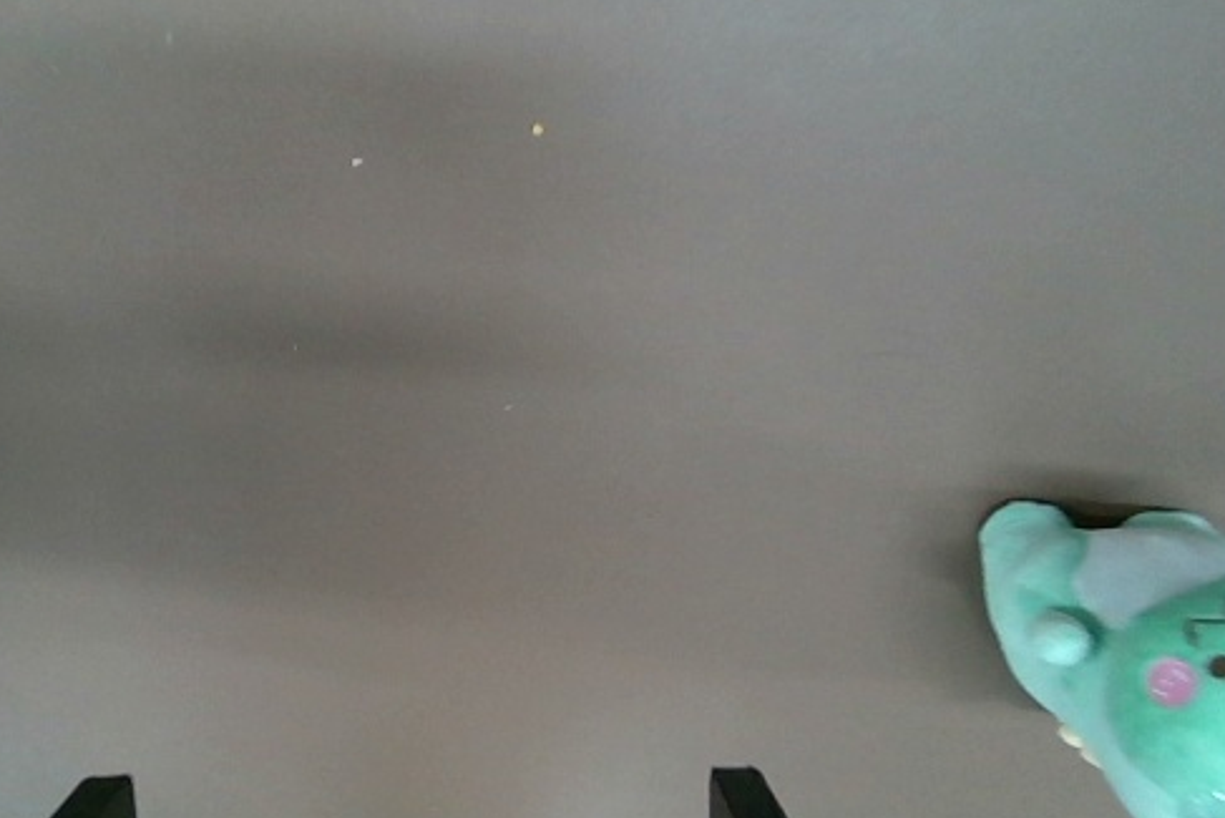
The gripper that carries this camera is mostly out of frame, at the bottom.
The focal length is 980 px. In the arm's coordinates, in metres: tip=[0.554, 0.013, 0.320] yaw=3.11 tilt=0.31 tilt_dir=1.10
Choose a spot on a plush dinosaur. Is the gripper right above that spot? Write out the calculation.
Plush dinosaur: pixel (1140, 625)
Where the gripper would land: (551, 297)
Offset right in the image ≈ 0.232 m
Offset up in the image ≈ -0.092 m
Image right, in the arm's axes = (cos(yaw), sin(yaw)) = (cos(3.11), sin(3.11)) = (-1.000, 0.032)
Image up, in the arm's axes = (-sin(yaw), cos(yaw)) = (-0.032, -1.000)
Move = offset right * image right + offset up * image up = 0.232 * (-1.000, 0.032) + (-0.092) * (-0.032, -1.000) = (-0.229, 0.099) m
Target = tip + move = (0.554, 0.013) + (-0.229, 0.099) = (0.325, 0.112) m
Length of the move = sqrt((-0.229)^2 + 0.099^2) = 0.249 m
Lined up (within 0.02 m)? 0.249 >= 0.02, so no
